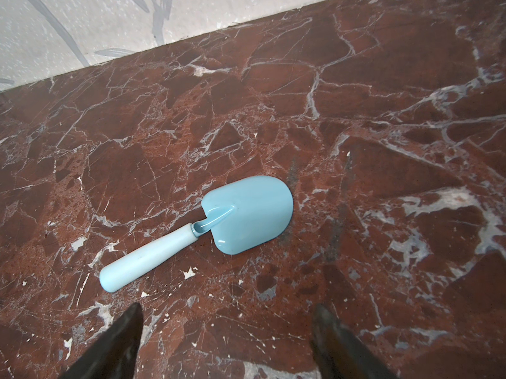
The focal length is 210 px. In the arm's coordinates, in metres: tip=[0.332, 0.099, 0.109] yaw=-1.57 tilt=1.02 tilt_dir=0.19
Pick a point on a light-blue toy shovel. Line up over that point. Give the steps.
Light-blue toy shovel: pixel (247, 208)
Where the gripper would land: (256, 317)
Gap right in the picture ≈ 0.002 m
Gap up in the picture ≈ 0.084 m
Picture right, in the arm's axes = (cos(yaw), sin(yaw)) = (cos(-1.57), sin(-1.57)) = (0.001, -1.000)
Picture up, in the arm's axes = (-sin(yaw), cos(yaw)) = (1.000, 0.001)
Move = gap right × picture right + gap up × picture up = 0.002 × (0.001, -1.000) + 0.084 × (1.000, 0.001) = (0.084, -0.002) m
Target = tip + move = (0.332, 0.099) + (0.084, -0.002) = (0.416, 0.097) m
Distance to move = √(0.084² + (-0.002)²) = 0.084 m
Lined up before the move (within 0.02 m)? 0.084 ≥ 0.02, so no
